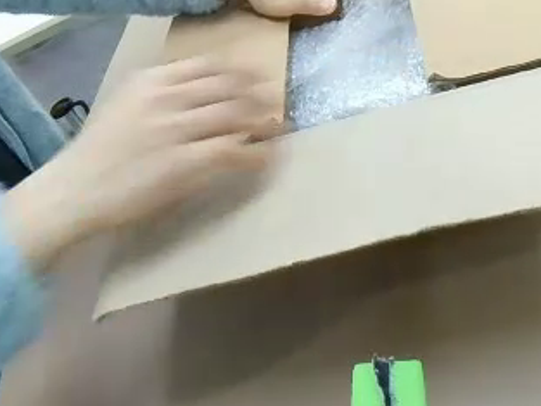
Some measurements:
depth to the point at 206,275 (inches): 13.6
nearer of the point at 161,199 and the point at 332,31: point at 161,199
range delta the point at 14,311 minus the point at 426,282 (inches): -3.0
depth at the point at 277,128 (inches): 16.7
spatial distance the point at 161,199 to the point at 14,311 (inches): 4.4
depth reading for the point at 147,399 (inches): 17.5
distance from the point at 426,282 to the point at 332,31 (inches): 9.4
